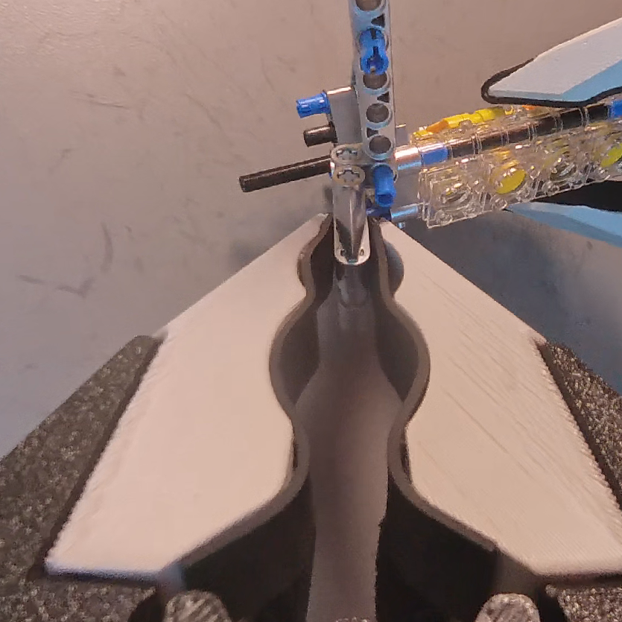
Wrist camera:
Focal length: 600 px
Question: What distance is the grey connector at (349, 224) from the camera at? (Unit: centimetres)
Answer: 13.5 cm.

Question: Which has the larger depth value, the spot at (451, 503) or the spot at (299, 357)?
Answer: The spot at (299, 357).

Question: Tell me which of the spot at (344, 53) and the spot at (7, 579) is more distant from the lens.
Answer: The spot at (344, 53).

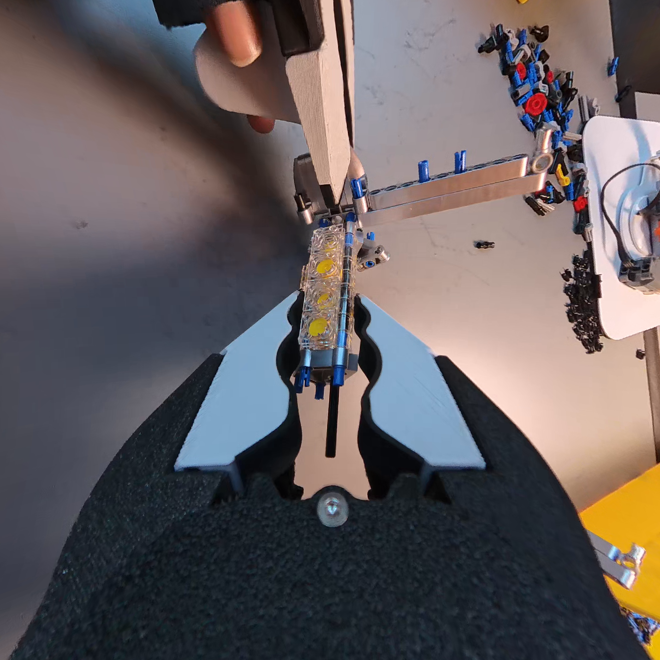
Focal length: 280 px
Question: What distance is the white tray at (610, 165) from the camera at? (Unit: centimetres)
Answer: 28.6 cm.

Question: Which has the larger depth value, the beam at (449, 185) or the motor at (649, 253)?
Answer: The motor.

Question: Tell me which of the spot at (386, 291) and the spot at (588, 308) is more distant from the lens.
Answer: The spot at (588, 308).

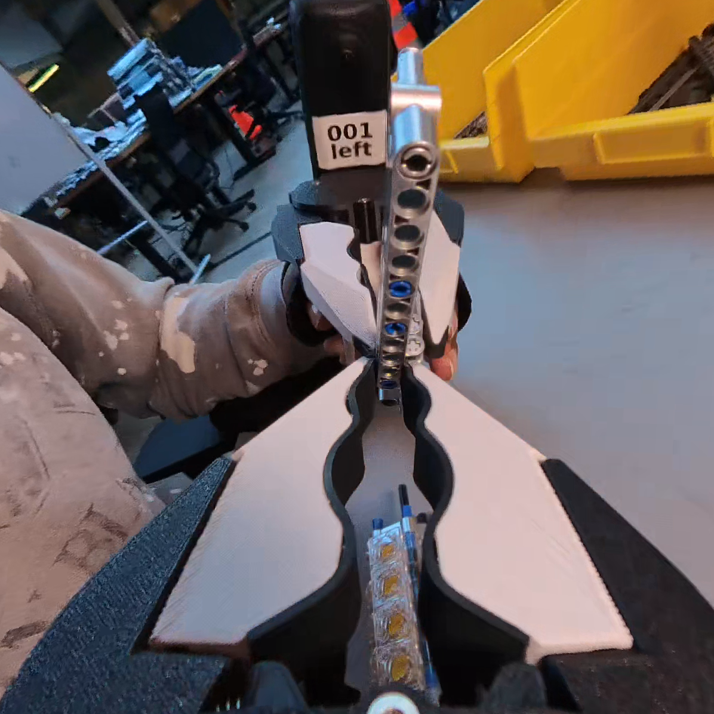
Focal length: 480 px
Question: What distance is the table at (627, 371) from the camera at? (Unit: centimetres)
Answer: 24.5 cm.

Question: Which has the larger depth value, the spot at (330, 679) or the spot at (391, 188)?
Answer: The spot at (330, 679).

Question: Tell me which of the spot at (47, 518) and the spot at (545, 631) is more distant from the lens.
Answer: The spot at (47, 518).

